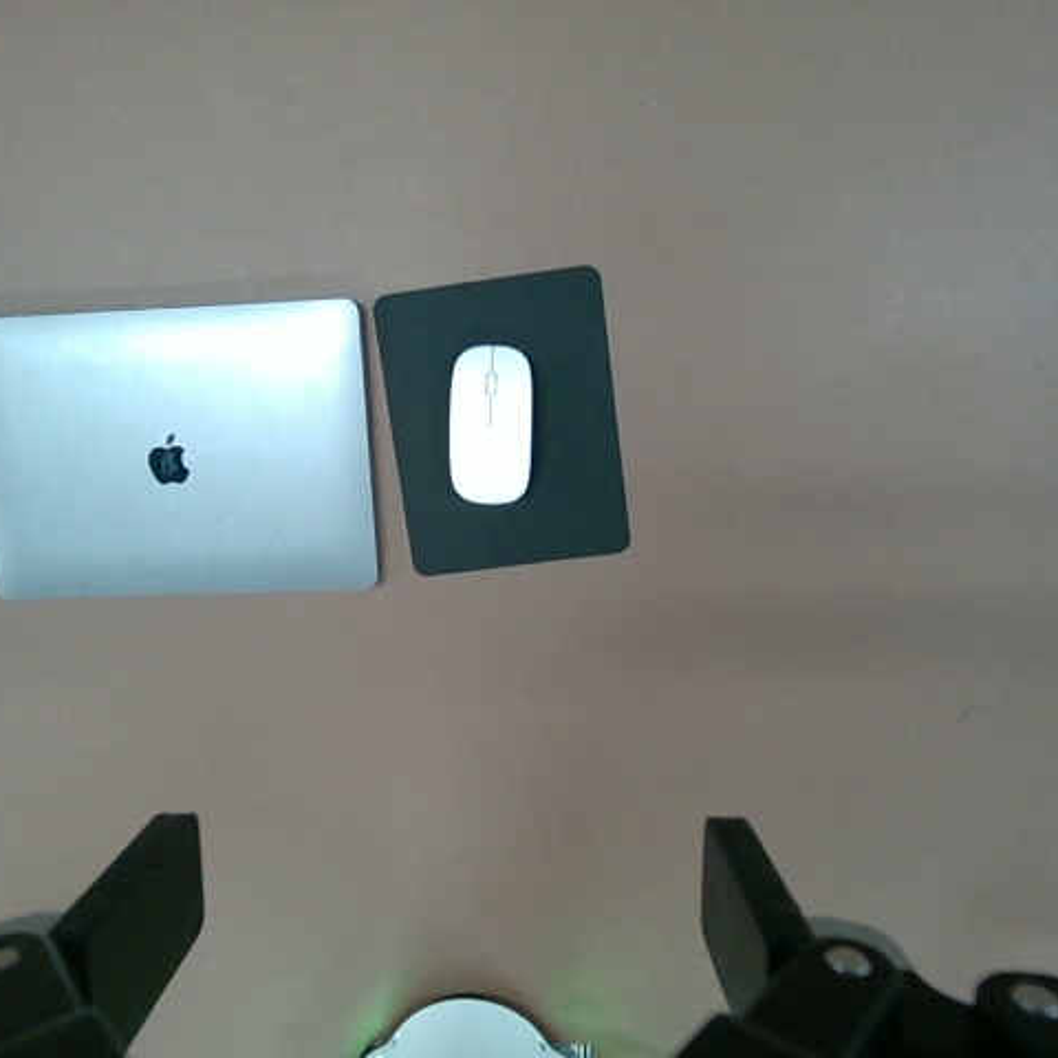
**If the image were mirrored left-to-right, which side would the white mouse be on relative to the silver laptop, left or right?**
left

**If you wanted to hide one of these under the other, which would go underneath, the white mouse or the silver laptop?**
the white mouse

**Which direction, right or left from the camera's perspective, does the silver laptop travel if someone pushes it directly toward the white mouse?**
right

**Which of the silver laptop or the white mouse would be the wrong answer to 'which is bigger in real life?'**
the white mouse

